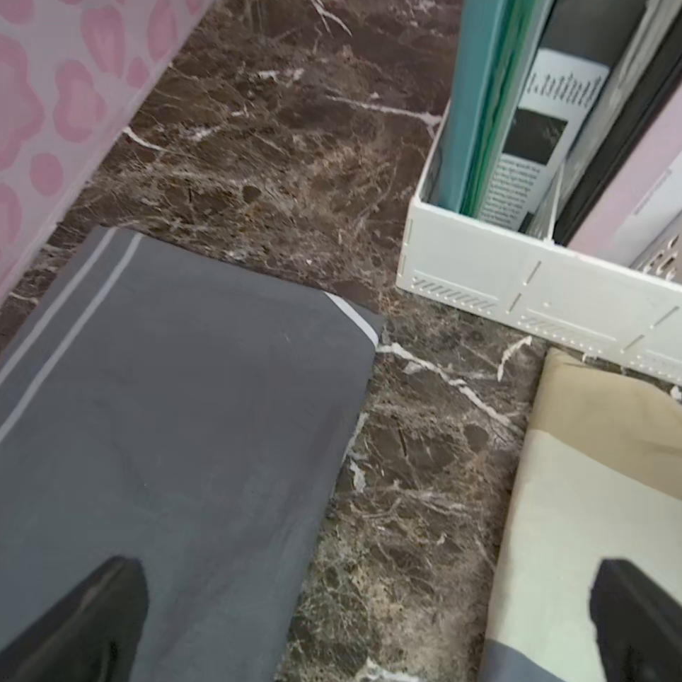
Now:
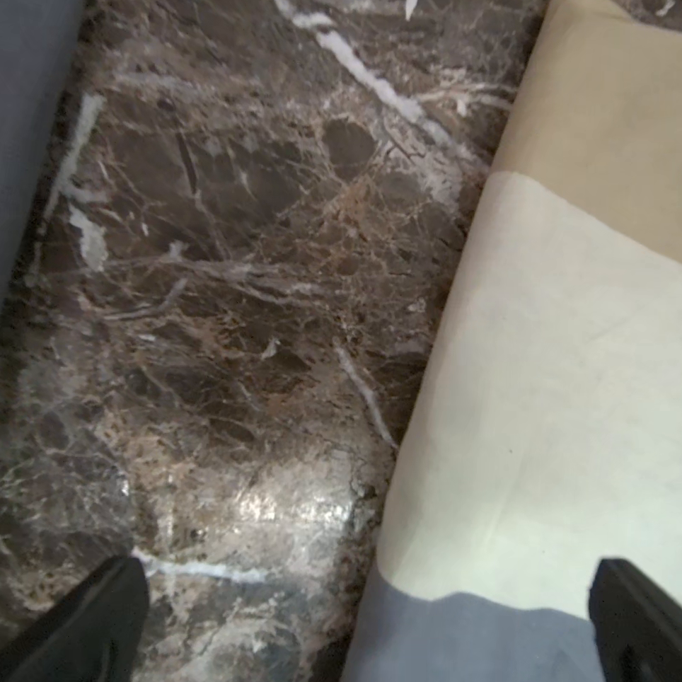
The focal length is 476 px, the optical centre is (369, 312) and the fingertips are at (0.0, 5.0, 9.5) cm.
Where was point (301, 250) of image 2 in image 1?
[455, 486]
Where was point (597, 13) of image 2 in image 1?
[566, 364]
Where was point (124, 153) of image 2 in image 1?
[375, 437]
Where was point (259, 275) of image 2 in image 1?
[435, 498]
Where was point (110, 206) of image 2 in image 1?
[368, 461]
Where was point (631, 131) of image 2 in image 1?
[591, 412]
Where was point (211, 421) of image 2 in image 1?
[411, 579]
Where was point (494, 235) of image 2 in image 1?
[531, 458]
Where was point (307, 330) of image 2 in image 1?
[460, 529]
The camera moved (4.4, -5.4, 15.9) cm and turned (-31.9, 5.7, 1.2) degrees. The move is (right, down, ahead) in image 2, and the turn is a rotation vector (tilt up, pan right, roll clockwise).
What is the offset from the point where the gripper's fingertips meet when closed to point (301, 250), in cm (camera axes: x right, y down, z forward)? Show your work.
Match in image 1: (455, 486)
Lens distortion: small
Without the rotation = (455, 486) rotated by (31.9, -5.7, -1.2) degrees = (404, 210)
Shift in x = 404 - 301 = 103 px
Pixels from centre = 404 - 369 = 35 px
Depth = (focal length * move right - pixels from centre * move ahead) / shift = (476 * 4.4 - 35 * 15.9) / 103 = (2094.4 - 556.5) / 103 = 1537.9 / 103 = 14.9 cm
Right of the camera = (x - centre x) * depth / focal length = (301 - 369) * 14.9 / 476 = -2.1 cm
Down from the camera = (y - centre y) * depth / focal length = (250 - 312) * 14.9 / 476 = -1.9 cm
From the fingertips = (right, down, depth) - fingertips = (-2.1, -1.9, 14.9) - (0.0, 5.0, 9.5) = (-2.1, -6.9, 5.4) cm
Would the fingertips close on that exact spot? no
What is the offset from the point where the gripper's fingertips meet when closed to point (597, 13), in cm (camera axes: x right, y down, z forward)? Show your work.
Match in image 1: (566, 364)
Lens distortion: small, but non-square pixels can throw off triangulation
Depth ~ 14.4 cm
Right of the camera ~ 6.9 cm
Down from the camera ~ -8.5 cm
From the fingertips = (right, down, depth) - fingertips = (6.9, -8.5, 14.4) - (0.0, 5.0, 9.5) = (6.9, -13.5, 4.9) cm
Would the fingertips close on that exact spot? no
